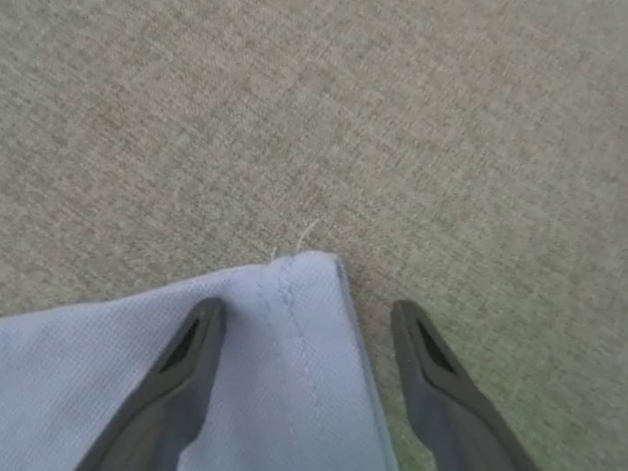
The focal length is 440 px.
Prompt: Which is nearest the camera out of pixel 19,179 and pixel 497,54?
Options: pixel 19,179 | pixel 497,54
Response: pixel 19,179

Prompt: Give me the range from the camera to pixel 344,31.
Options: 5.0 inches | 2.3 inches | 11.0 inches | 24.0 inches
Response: 5.0 inches

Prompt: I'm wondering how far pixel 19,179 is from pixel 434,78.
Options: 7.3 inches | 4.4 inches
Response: 4.4 inches

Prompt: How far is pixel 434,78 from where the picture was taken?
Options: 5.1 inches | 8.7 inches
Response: 5.1 inches

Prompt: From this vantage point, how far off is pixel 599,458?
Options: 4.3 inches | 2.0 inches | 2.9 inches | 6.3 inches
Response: 4.3 inches

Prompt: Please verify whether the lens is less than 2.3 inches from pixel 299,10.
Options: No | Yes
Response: No

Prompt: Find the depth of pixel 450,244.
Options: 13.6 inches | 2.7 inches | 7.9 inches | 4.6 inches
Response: 4.6 inches

